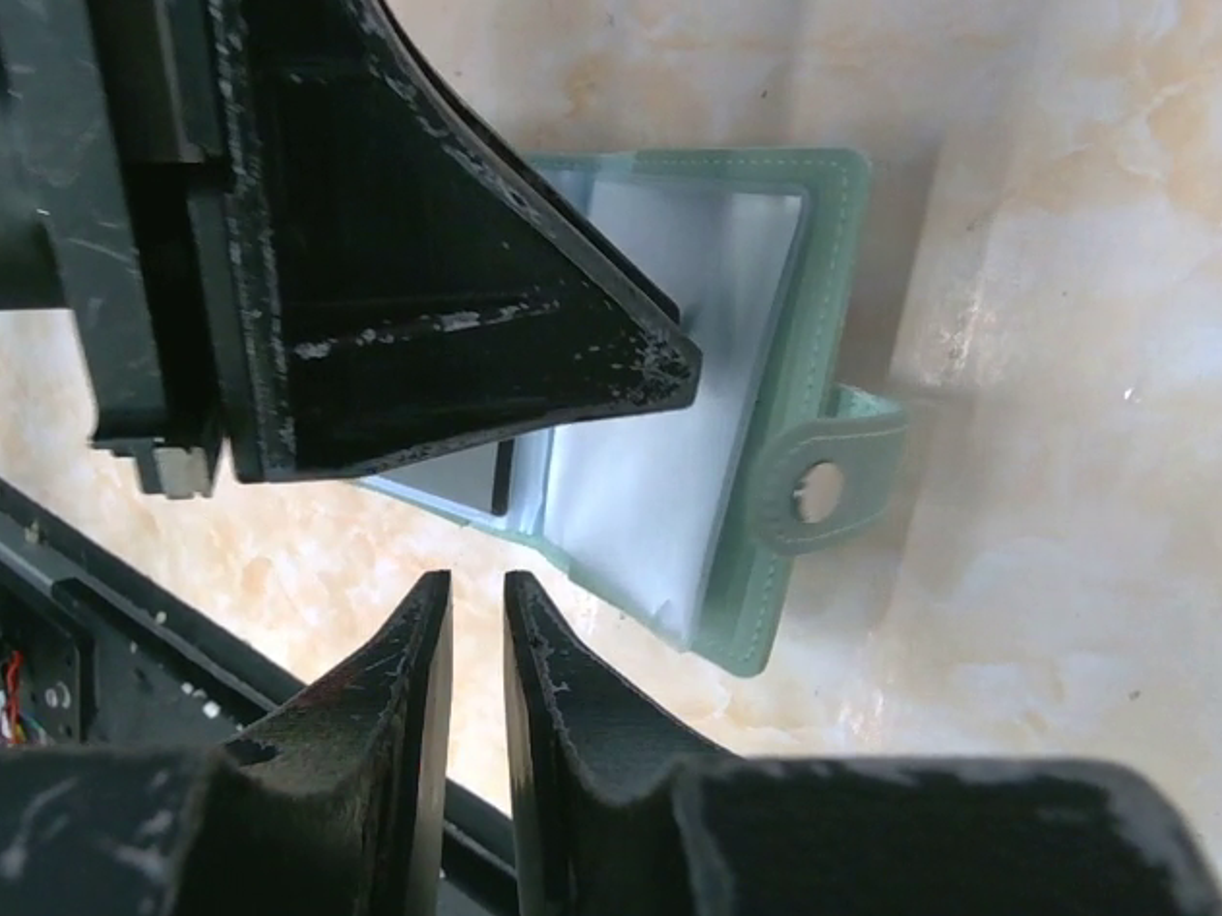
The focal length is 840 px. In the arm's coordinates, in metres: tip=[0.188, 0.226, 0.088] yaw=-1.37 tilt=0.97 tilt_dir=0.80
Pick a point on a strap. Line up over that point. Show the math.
Strap: at (822, 483)
Where the gripper would land: (623, 542)
Gap right in the image ≈ 0.045 m
Gap up in the image ≈ 0.018 m
Image right, in the arm's axes = (cos(yaw), sin(yaw)) = (cos(-1.37), sin(-1.37)) = (0.199, -0.980)
Image up, in the arm's axes = (-sin(yaw), cos(yaw)) = (0.980, 0.199)
Move = gap right × image right + gap up × image up = 0.045 × (0.199, -0.980) + 0.018 × (0.980, 0.199) = (0.027, -0.041) m
Target = tip + move = (0.188, 0.226) + (0.027, -0.041) = (0.215, 0.185) m
Distance to move = √(0.027² + (-0.041)²) = 0.049 m
Lined up before the move (within 0.02 m)? 0.049 ≥ 0.02, so no
